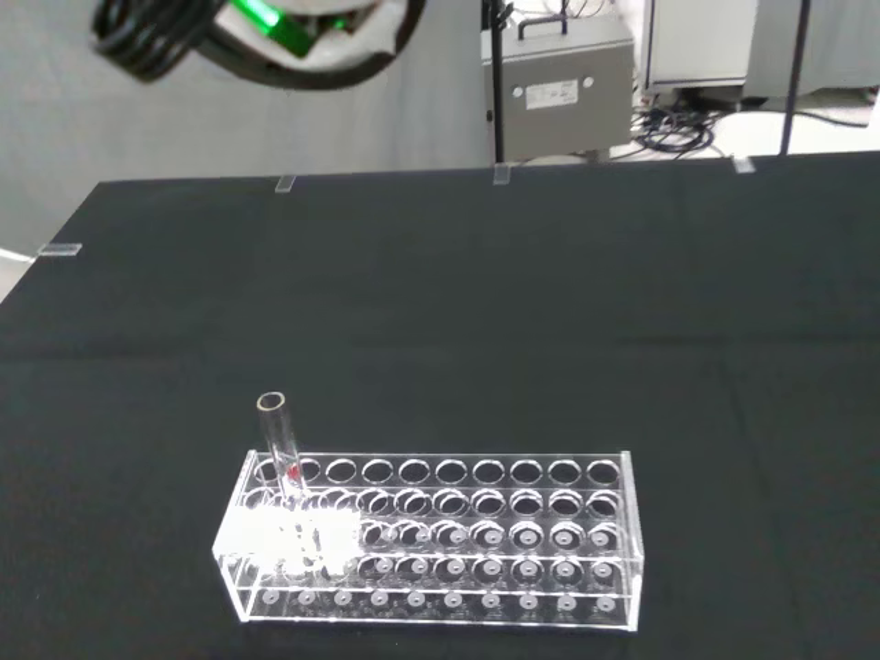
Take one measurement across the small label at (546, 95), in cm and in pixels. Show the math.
True span ~ 12.8 cm
Edges: (526, 98), (577, 91)
Apparent span = sqrt((577 - 526)**2 + (98 - 91)**2) = 51 px
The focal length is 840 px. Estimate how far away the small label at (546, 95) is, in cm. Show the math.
Distance = focal length * true span / apparent span = 840 * 12.8 / 51 = 210.8 cm
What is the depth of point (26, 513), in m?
0.631
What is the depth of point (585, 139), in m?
2.116
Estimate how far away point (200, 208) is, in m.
0.979
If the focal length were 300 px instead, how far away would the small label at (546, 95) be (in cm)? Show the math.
Distance = focal length * true span / apparent span = 300 * 12.8 / 51 = 75.3 cm
